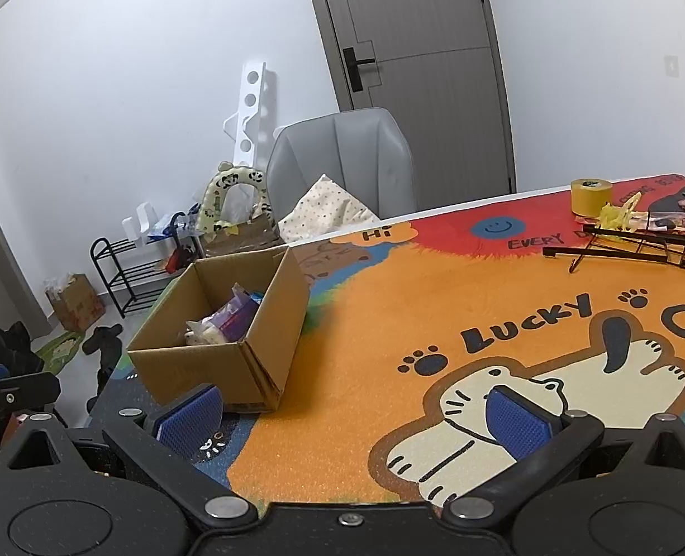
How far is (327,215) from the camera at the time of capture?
4.224ft

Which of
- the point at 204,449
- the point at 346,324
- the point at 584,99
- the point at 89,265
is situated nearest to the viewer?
the point at 204,449

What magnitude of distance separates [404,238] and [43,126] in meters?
2.482

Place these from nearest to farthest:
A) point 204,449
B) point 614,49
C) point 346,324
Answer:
point 204,449 → point 346,324 → point 614,49

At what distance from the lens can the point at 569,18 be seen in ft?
3.520

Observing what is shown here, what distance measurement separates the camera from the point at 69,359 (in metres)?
2.128

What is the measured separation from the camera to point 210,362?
1.302ft

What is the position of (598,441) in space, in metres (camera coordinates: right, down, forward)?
(0.056, 0.035, 0.074)

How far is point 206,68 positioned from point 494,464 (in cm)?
220.3

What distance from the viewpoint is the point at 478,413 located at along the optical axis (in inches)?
14.40

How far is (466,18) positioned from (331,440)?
2.157 m

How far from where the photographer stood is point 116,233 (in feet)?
7.682

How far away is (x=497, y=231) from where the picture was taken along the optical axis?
2.208ft

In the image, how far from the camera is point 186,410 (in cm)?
10.9

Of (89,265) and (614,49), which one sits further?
(89,265)

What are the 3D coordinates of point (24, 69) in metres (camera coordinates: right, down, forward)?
(-1.971, -1.305, 1.783)

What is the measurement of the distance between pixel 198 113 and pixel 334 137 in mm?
1112

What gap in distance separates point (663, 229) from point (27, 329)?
3516mm

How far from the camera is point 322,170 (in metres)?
1.331

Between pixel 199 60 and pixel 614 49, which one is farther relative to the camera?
pixel 199 60

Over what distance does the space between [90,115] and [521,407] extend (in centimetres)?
260.1

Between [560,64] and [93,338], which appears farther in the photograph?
[93,338]

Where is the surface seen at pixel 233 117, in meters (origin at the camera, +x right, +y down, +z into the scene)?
(-0.560, -0.824, 1.989)
